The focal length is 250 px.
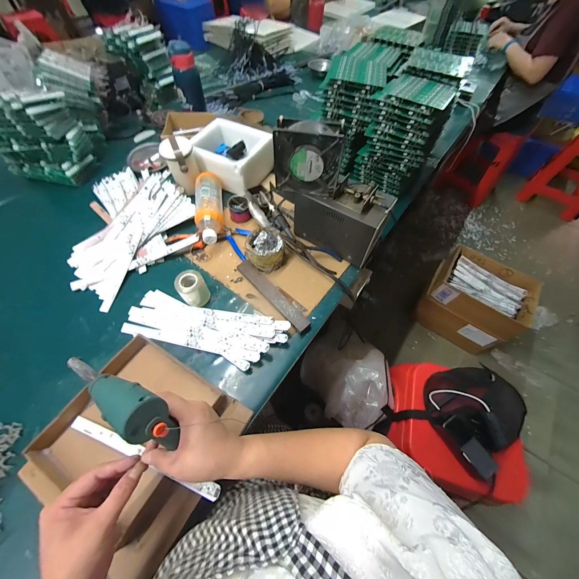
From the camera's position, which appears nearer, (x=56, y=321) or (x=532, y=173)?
(x=56, y=321)

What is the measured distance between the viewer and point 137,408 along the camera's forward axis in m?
0.237

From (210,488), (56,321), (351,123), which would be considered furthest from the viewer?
(351,123)

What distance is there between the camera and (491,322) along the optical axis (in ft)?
3.459

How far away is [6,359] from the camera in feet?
1.520

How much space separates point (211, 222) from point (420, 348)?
1.110m

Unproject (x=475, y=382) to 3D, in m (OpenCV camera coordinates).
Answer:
(0.537, 0.269, 0.729)

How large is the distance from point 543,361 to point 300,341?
1447mm

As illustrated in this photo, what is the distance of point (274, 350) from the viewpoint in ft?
1.604

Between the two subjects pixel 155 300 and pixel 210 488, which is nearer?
pixel 210 488

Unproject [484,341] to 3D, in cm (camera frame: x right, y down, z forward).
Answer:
(81.8, 21.8, 106.3)

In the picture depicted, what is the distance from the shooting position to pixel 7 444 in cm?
39.9

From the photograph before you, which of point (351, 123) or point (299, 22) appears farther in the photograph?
point (299, 22)

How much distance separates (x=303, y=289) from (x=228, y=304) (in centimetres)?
16.4

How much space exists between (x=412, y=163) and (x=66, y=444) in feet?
3.157

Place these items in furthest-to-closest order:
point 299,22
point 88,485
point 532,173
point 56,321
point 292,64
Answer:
point 532,173, point 299,22, point 292,64, point 56,321, point 88,485

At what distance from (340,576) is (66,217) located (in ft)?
3.066

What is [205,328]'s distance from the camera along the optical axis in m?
0.502

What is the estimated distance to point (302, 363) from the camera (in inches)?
38.22

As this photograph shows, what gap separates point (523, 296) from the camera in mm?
1057

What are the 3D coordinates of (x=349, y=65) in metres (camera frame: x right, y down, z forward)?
(0.152, -0.566, 0.637)

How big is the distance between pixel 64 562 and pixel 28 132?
0.860 metres

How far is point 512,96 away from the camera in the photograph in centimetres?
133.5
